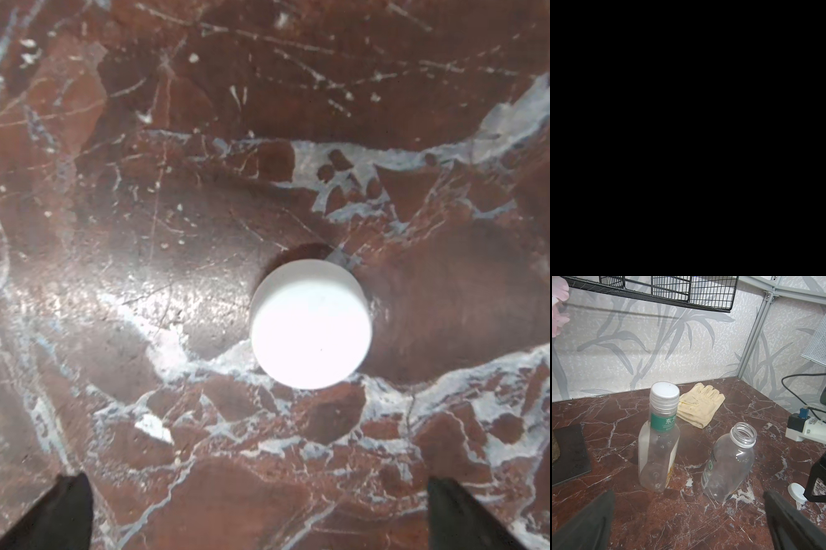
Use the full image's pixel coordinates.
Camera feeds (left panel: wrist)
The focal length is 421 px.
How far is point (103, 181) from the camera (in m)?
0.130
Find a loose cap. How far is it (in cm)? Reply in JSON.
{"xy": [311, 325], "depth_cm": 13.4}
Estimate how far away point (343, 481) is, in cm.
17.2
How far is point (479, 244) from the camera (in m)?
0.135
